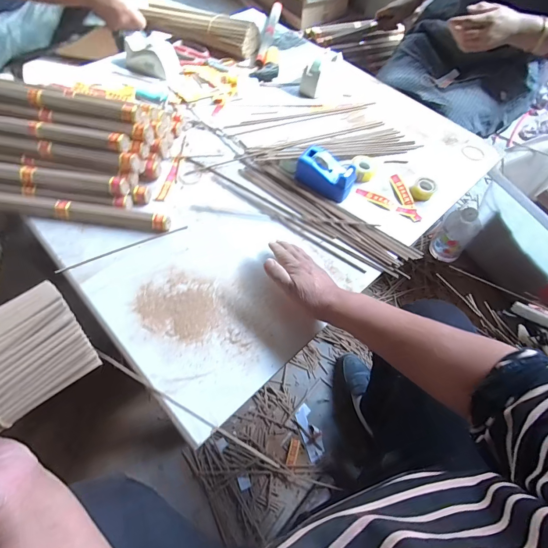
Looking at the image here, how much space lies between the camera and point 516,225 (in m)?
0.830

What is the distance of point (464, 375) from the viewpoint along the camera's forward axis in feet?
0.969

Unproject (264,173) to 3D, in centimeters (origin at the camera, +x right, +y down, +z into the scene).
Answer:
(-1.8, -18.2, 59.3)

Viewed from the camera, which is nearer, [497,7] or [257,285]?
[257,285]

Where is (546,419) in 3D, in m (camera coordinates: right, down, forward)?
(0.188, 0.100, 0.226)

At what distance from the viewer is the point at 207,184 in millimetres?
582

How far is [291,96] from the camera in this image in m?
0.729

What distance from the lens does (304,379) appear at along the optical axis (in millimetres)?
840

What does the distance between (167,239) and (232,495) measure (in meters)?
0.568

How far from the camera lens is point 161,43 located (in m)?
0.715

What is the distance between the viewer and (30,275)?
64.7 centimetres

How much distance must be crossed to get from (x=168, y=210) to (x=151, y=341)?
8.90 inches

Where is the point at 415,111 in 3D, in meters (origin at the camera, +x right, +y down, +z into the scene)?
(0.314, -0.361, 0.729)

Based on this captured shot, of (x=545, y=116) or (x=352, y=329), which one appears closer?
(x=352, y=329)

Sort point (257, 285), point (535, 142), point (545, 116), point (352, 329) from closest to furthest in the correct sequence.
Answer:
point (352, 329) < point (257, 285) < point (535, 142) < point (545, 116)

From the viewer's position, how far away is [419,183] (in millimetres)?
593

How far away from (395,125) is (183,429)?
691 millimetres

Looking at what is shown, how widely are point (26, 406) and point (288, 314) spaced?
0.981 ft

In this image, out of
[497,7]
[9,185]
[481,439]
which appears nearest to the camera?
[481,439]

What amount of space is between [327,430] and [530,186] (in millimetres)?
876

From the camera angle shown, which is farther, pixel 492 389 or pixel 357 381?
pixel 357 381

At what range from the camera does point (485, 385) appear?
0.280 m

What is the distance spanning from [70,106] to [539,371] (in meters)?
0.710
